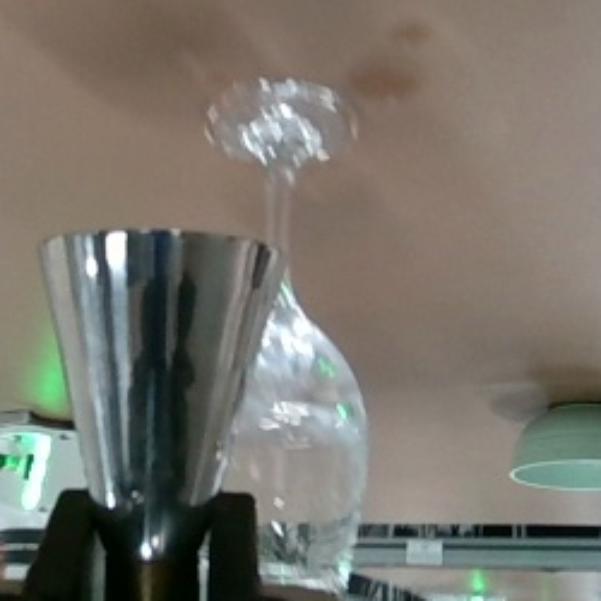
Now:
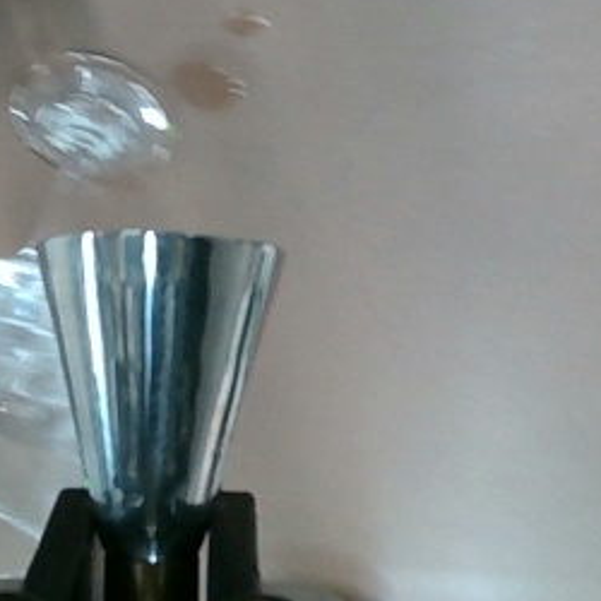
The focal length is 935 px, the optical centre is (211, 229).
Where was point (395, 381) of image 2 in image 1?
out of view
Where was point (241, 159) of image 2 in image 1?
[434, 127]
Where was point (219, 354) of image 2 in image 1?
moved
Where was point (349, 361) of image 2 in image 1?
[575, 246]
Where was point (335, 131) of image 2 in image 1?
[526, 92]
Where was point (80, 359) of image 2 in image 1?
moved
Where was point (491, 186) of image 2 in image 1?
out of view
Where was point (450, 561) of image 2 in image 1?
out of view
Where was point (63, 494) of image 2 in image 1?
on the gripper
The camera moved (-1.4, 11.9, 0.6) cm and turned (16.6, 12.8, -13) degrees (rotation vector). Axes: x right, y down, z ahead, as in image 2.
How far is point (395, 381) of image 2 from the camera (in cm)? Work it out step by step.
Same point in image 1: out of view, so can't triangulate
Depth by eye ≈ 51.6 cm
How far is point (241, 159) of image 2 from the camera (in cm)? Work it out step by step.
Same point in image 1: (434, 127)
Lens distortion: small
Corrected for the turn = (434, 127) rotated by (-16.6, -12.8, 13) degrees = (209, 427)
Parallax in y = 427 − 159 = 268 px
Pixels from centre = 427 − 229 = 198 px
Depth = (focal length × move down − pixels from centre × move ahead) / parallax = (935 × 11.9 − 198 × 0.6) / 268 = (11126.5 − 118.8) / 268 = 11007.7 / 268 = 41.1 cm
